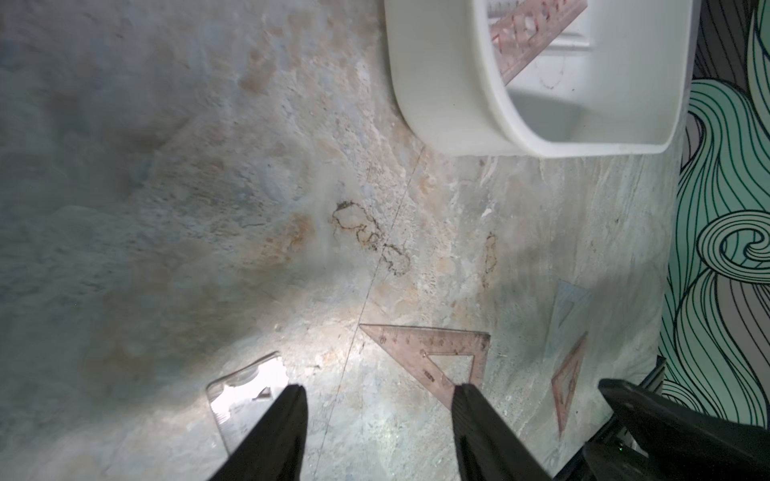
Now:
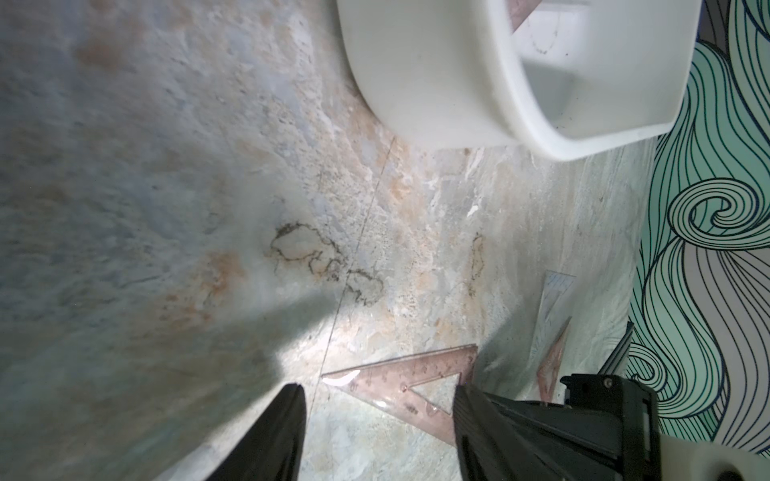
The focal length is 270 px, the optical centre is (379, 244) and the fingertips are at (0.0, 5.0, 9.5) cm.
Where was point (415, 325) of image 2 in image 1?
[435, 302]
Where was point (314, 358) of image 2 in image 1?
[355, 309]
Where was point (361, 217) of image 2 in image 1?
[395, 204]
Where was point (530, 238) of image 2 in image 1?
[542, 246]
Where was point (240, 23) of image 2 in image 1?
[327, 66]
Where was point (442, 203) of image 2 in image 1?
[460, 202]
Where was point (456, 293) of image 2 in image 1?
[471, 281]
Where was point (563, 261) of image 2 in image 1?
[577, 274]
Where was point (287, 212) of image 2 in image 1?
[345, 193]
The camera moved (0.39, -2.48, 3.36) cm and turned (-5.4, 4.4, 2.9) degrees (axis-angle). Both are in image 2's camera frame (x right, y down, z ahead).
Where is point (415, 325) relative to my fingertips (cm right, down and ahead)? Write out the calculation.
Match in image 1: (435, 302)
Lens distortion: small
With the camera's turn undone = (435, 302) rotated by (5.4, -4.4, -2.9) degrees = (415, 273)
Disparity in y = 273 - 325 = -52 px
Pixels from centre = 273 - 244 = 29 px
Depth = (focal length * move down - pixels from centre * move ahead) / disparity = (270 * (-2.48) - 29 * 3.36) / (-52) = (-669.6 - 97.44) / (-52) = -767.04 / (-52) = 14.8 cm
Right of the camera: about 2.0 cm
Down from the camera: about 4.1 cm
From the fingertips = (right, down, depth) - fingertips = (2.0, 4.1, 14.8) - (0.0, 5.0, 9.5) = (2.0, -0.9, 5.3) cm
Between the fingers? no
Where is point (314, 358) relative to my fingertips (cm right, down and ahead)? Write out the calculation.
Match in image 1: (355, 309)
Lens distortion: small
With the camera's turn undone = (355, 309) rotated by (5.4, -4.4, -2.9) degrees = (337, 285)
Disparity in y = 285 - 358 = -73 px
Pixels from centre = 285 - 244 = 41 px
Depth = (focal length * move down - pixels from centre * move ahead) / disparity = (270 * (-2.48) - 41 * 3.36) / (-73) = (-669.6 - 137.76) / (-73) = -807.36 / (-73) = 11.1 cm
Right of the camera: about -2.7 cm
Down from the camera: about 4.4 cm
From the fingertips = (right, down, depth) - fingertips = (-2.7, 4.4, 11.1) - (0.0, 5.0, 9.5) = (-2.7, -0.6, 1.6) cm
Between the fingers? no
